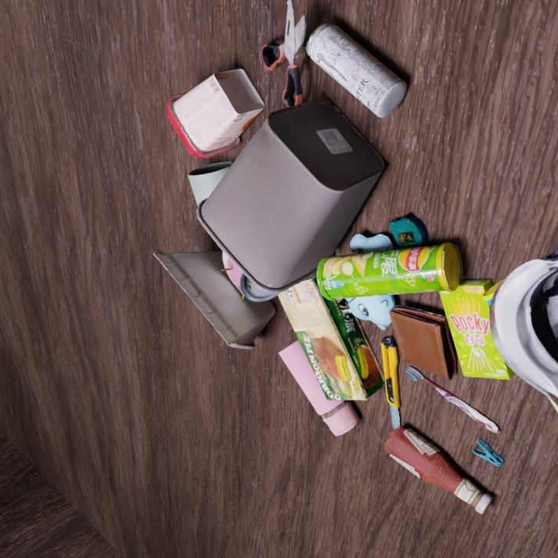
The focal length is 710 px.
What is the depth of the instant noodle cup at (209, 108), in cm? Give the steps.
Opposite edges: (178, 136), (258, 93)
Real size parallel to the image plane ~ 15.0 cm
Size in the image = sqrt((258 - 178)**2 + (136 - 93)**2) = 91 px
Depth = focal length * real size / size in the image = 710 * 15.0 / 91 = 117.0 cm
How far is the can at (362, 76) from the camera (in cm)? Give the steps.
Opposite edges: (311, 33), (397, 107)
Real size parallel to the image plane ~ 15.6 cm
Size in the image = sqrt((397 - 311)**2 + (107 - 33)**2) = 113 px
Depth = focal length * real size / size in the image = 710 * 15.6 / 113 = 98.0 cm
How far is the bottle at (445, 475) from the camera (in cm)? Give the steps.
Opposite edges: (390, 434), (486, 509)
Real size parallel to the image plane ~ 21.5 cm
Size in the image = sqrt((486 - 390)**2 + (509 - 434)**2) = 122 px
Depth = focal length * real size / size in the image = 710 * 21.5 / 122 = 125.1 cm
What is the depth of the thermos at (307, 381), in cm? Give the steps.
Opposite edges: (289, 345), (350, 431)
Real size parallel to the image plane ~ 20.3 cm
Size in the image = sqrt((350 - 289)**2 + (431 - 345)**2) = 105 px
Depth = focal length * real size / size in the image = 710 * 20.3 / 105 = 137.3 cm
